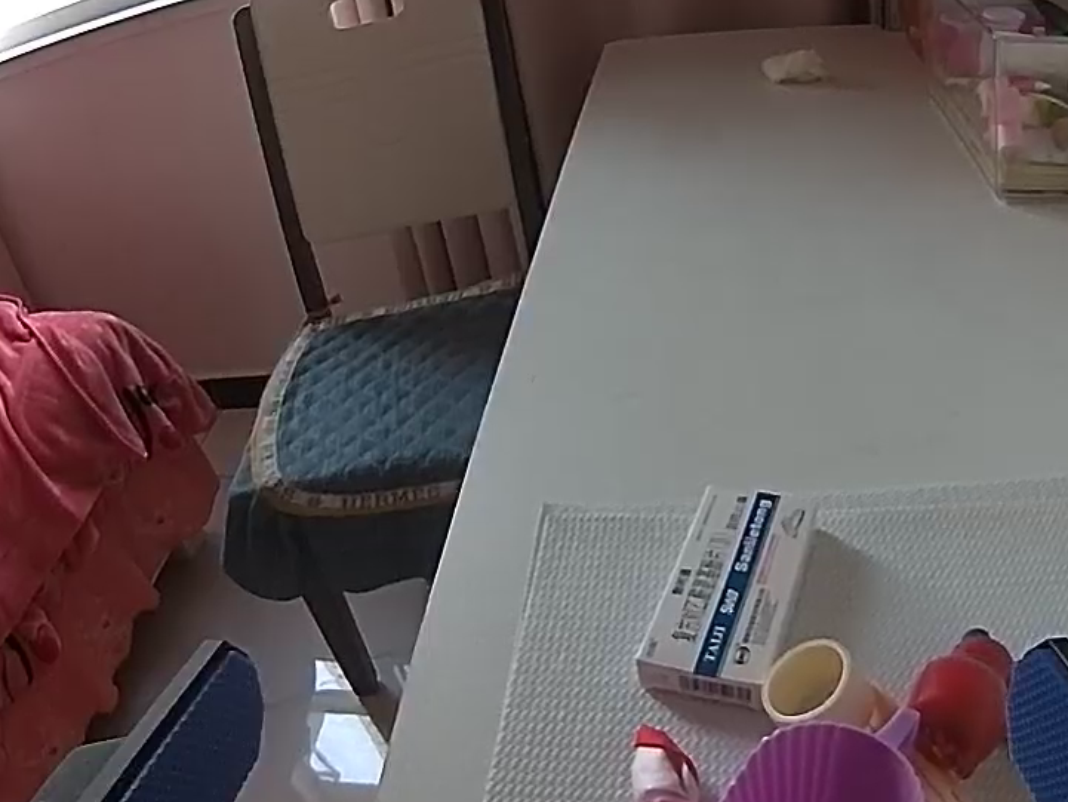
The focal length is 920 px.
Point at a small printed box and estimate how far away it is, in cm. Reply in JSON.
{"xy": [722, 617], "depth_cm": 37.7}
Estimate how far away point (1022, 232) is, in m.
0.647
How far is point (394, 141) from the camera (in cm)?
116.9
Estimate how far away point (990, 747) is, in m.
0.291
